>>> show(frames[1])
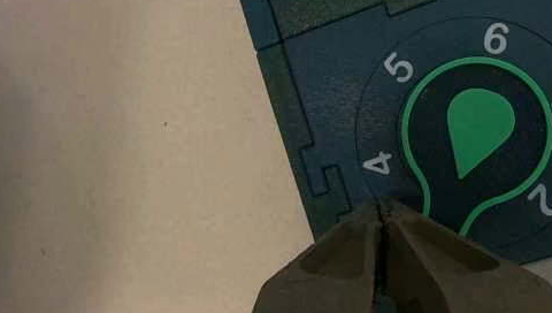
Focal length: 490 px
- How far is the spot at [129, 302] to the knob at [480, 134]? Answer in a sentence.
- The distance is about 0.231 meters.
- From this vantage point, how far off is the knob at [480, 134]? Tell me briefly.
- 0.127 meters.
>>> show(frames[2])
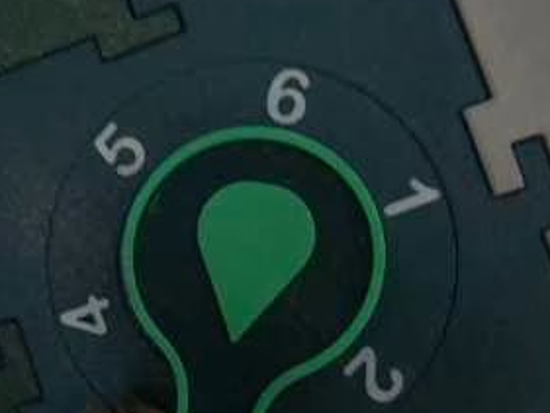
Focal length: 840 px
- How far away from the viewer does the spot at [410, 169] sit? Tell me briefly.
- About 0.157 meters from the camera.
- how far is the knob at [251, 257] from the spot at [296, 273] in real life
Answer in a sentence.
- They're about 0.008 meters apart.
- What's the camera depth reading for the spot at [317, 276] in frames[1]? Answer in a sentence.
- The spot at [317, 276] in frames[1] sits about 0.088 meters away.
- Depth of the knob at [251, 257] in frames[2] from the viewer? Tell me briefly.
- Depth: 0.138 meters.
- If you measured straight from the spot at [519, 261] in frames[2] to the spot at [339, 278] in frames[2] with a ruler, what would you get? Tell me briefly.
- Around 0.035 meters, point to point.
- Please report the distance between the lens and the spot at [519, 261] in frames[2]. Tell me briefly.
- Close to 0.157 meters.
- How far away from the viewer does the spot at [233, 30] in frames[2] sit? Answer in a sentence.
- I'd estimate 0.158 meters.
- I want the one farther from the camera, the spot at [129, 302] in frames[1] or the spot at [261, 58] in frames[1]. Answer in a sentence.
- It would be the spot at [129, 302] in frames[1].
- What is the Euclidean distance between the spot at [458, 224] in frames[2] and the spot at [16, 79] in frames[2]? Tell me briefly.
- Somewhere around 0.084 meters.
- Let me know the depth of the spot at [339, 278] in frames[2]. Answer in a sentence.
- That's 0.139 meters.
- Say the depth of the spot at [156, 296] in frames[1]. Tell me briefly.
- Roughly 0.287 meters.
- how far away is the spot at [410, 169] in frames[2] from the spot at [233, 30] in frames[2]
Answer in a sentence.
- It's about 0.040 meters.
